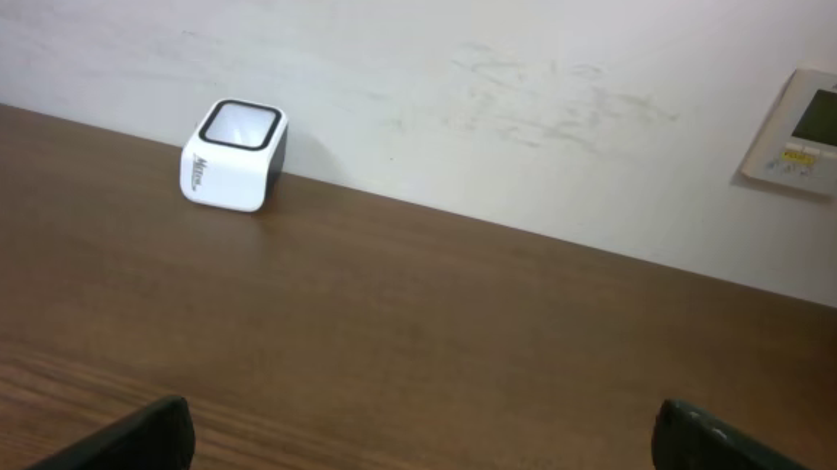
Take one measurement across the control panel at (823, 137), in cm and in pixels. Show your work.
Real span ≈ 13.2 cm
Edges: (813, 192), (836, 76)
Span in the image = sqrt((836 - 813)^2 + (192 - 76)^2) = 118 px
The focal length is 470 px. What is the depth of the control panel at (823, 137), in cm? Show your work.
Depth = focal length * real span / span in the image = 470 * 13.2 / 118 = 52.6 cm
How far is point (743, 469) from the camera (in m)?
0.070
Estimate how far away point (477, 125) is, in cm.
58.1
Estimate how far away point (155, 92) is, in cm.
61.4
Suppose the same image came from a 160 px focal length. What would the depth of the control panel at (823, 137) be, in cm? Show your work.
Depth = focal length * real span / span in the image = 160 * 13.2 / 118 = 17.9 cm
